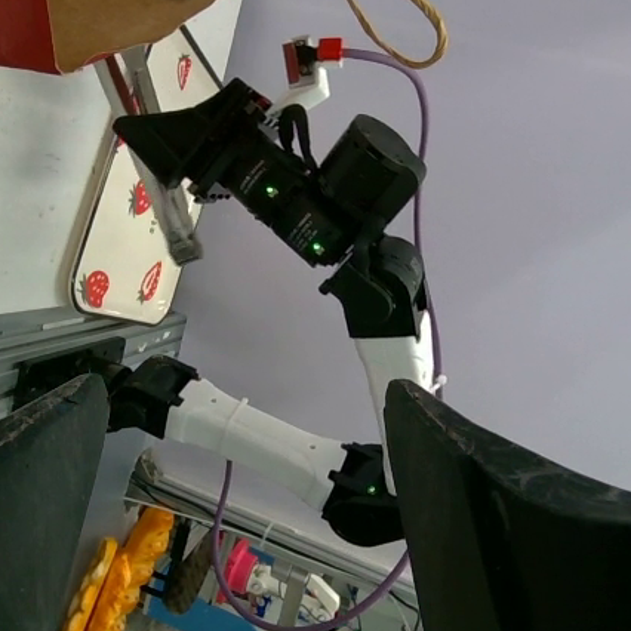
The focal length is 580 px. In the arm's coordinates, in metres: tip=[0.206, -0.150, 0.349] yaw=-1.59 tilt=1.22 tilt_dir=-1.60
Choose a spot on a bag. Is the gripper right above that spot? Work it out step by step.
Bag: pixel (102, 8)
Where the gripper would land: left of the image
Error right in the image ≈ 0.099 m
Error up in the image ≈ 0.043 m
Image right, in the arm's axes = (cos(yaw), sin(yaw)) = (cos(-1.59), sin(-1.59)) = (-0.019, -1.000)
Image up, in the arm's axes = (-sin(yaw), cos(yaw)) = (1.000, -0.019)
Move = error right × image right + error up × image up = 0.099 × (-0.019, -1.000) + 0.043 × (1.000, -0.019) = (0.041, -0.100) m
Goal = tip + move = (0.206, -0.150) + (0.041, -0.100) = (0.247, -0.250) m
Length of the move = √(0.041² + (-0.100)²) = 0.108 m
Lined up (within 0.02 m)? 0.108 ≥ 0.02, so no
